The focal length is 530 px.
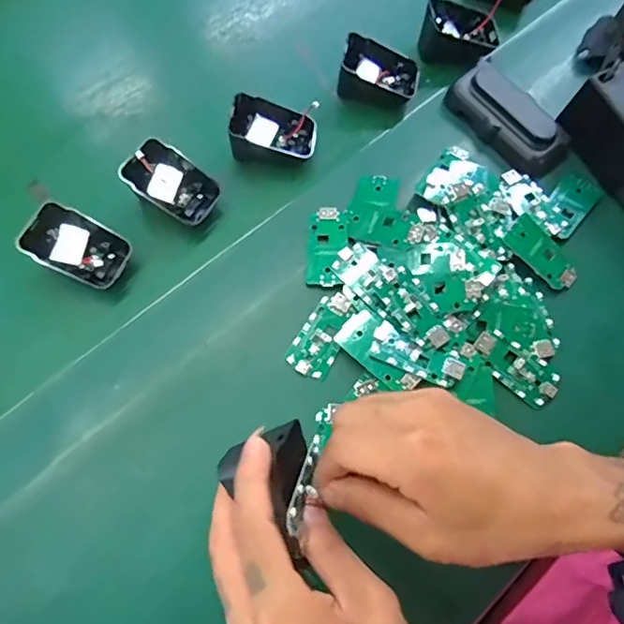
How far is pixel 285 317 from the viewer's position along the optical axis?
15.10 inches

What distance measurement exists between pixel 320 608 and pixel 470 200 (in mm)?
300

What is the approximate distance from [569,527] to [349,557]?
0.104 metres

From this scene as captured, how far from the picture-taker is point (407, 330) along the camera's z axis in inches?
14.65

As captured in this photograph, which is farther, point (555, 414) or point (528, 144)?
point (528, 144)

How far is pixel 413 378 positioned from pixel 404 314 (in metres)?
0.046

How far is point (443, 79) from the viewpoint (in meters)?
0.491

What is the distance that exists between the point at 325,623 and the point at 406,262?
9.70 inches

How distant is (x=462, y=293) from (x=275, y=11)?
1.099 ft

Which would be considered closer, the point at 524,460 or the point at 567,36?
the point at 524,460

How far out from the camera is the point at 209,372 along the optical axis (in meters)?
0.368

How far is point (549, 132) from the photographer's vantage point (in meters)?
0.425

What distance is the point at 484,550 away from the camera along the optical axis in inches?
9.78

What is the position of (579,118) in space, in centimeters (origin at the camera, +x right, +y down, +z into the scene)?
(22.0, -15.9, 43.6)

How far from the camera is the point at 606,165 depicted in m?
0.435

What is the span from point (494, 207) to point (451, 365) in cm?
13.3

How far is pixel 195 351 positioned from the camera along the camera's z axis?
371mm

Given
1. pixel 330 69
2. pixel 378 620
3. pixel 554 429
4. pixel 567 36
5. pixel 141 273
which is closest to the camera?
pixel 378 620

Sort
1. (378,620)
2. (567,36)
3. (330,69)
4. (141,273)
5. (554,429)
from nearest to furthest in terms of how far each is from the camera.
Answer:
(378,620) → (554,429) → (141,273) → (330,69) → (567,36)

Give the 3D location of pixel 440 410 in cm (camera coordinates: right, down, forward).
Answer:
(6.2, 4.8, 25.7)

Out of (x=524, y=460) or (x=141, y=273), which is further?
(x=141, y=273)

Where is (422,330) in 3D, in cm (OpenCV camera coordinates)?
(7.7, 1.3, 37.1)

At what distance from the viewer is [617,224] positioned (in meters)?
0.431
